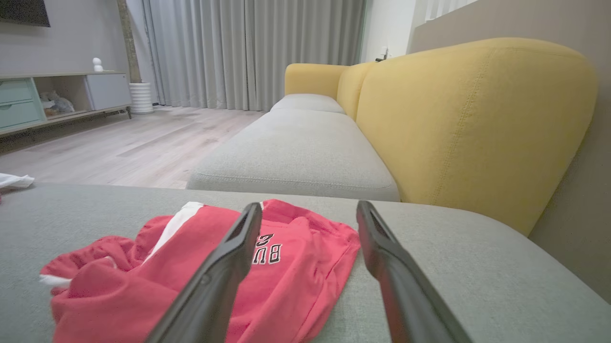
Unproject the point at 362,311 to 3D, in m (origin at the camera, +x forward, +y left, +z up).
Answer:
(0.208, -0.051, -0.108)

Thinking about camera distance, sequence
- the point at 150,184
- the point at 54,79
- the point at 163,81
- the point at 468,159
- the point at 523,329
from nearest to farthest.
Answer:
1. the point at 523,329
2. the point at 468,159
3. the point at 150,184
4. the point at 54,79
5. the point at 163,81

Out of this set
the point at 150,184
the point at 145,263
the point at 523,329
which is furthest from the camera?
the point at 150,184

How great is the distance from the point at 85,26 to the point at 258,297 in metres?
3.537

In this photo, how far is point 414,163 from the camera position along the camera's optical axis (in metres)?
0.623

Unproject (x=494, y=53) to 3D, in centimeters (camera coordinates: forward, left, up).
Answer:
(44.0, -36.6, 26.8)

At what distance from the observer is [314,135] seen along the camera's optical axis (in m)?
0.852

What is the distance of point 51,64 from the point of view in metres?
2.000

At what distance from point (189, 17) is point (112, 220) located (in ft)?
12.813

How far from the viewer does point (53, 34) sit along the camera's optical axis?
196.8cm

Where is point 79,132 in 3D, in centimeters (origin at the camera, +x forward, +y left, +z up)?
(204.8, 204.3, 52.6)

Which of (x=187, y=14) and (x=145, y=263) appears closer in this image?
(x=145, y=263)

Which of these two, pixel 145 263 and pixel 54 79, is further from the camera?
pixel 54 79

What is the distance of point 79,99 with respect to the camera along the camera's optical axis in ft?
6.832

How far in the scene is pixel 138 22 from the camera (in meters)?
3.001

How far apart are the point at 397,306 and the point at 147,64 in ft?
14.123

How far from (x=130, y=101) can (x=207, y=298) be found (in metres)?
3.314

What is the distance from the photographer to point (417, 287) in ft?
0.210

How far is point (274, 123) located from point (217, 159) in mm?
447

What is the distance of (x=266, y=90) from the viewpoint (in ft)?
11.427

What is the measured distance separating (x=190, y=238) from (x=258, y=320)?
0.323 feet

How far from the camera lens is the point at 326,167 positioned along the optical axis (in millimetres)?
604
